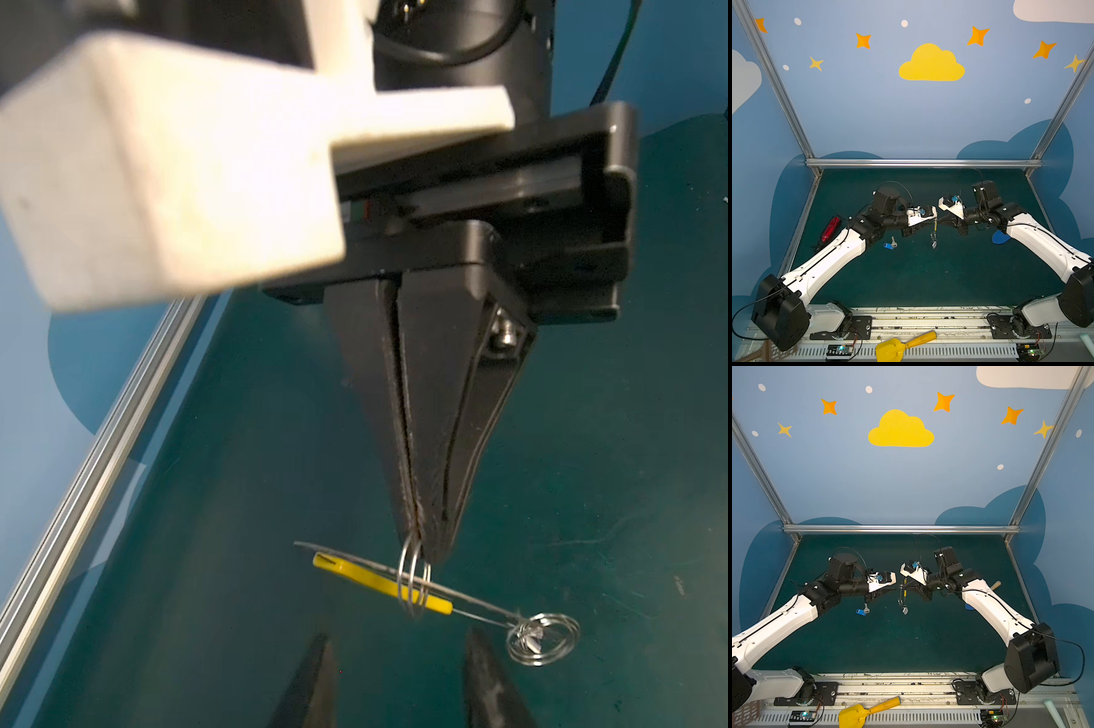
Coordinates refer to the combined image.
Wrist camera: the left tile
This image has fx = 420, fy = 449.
**How far does the spot at pixel (233, 410) lie from the point of view of this shot?
[A] 30.6 centimeters [B] 54.9 centimeters**
B

**does the spot at pixel (639, 535) exceed 20 centimeters in distance from the camera
[A] Yes [B] No**
A

**Is the separation between the spot at pixel (224, 718) and the camera under 20 centimeters?
[A] No [B] Yes**
A

